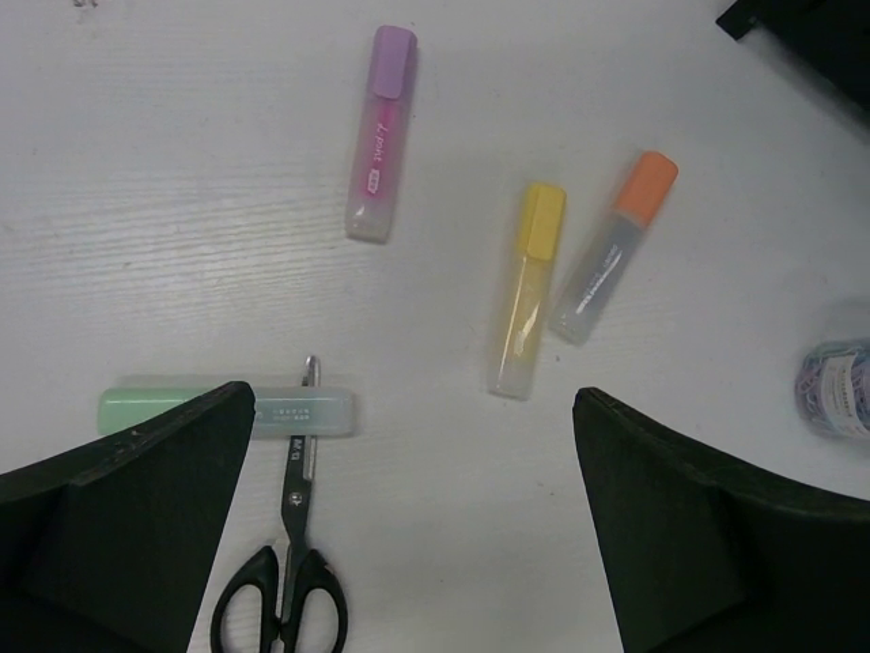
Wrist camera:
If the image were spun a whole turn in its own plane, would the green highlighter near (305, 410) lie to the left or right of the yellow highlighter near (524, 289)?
Left
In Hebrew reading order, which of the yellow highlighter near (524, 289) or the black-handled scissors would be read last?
The black-handled scissors
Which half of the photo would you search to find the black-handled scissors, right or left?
Left
